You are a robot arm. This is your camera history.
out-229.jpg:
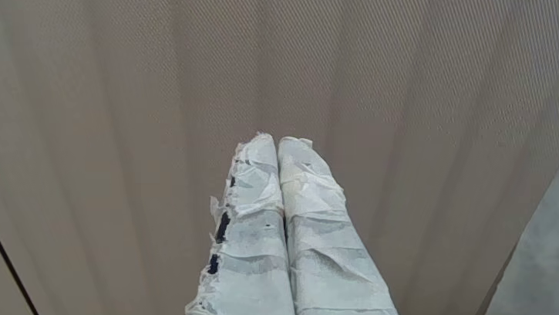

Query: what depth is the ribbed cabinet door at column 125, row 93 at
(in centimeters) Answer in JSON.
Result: {"answer_cm": 28.4}
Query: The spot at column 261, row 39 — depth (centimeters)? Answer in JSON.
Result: {"answer_cm": 27.3}
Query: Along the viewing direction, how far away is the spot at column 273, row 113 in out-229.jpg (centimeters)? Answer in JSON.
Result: {"answer_cm": 30.5}
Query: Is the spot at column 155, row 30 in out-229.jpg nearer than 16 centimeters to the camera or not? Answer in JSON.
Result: {"answer": false}
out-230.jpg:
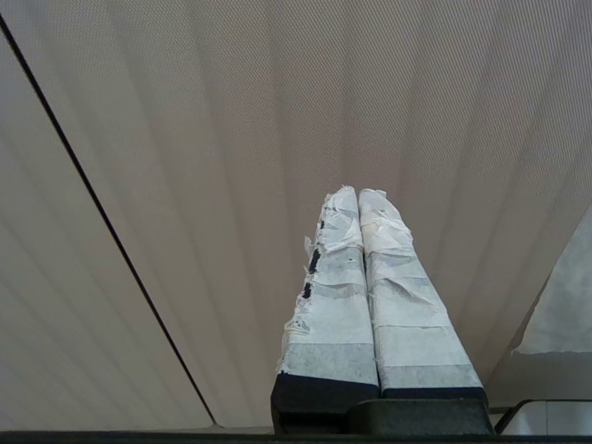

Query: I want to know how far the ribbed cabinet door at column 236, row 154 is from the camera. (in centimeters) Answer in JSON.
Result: {"answer_cm": 29.3}
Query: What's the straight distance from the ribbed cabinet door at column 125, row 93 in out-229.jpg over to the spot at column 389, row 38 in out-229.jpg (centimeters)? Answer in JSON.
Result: {"answer_cm": 14.9}
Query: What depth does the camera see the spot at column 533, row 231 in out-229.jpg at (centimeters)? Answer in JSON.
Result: {"answer_cm": 42.9}
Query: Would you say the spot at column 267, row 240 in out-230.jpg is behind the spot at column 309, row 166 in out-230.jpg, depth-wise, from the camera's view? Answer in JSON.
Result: {"answer": true}
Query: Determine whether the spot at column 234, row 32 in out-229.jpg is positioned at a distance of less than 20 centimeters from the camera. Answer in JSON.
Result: {"answer": false}
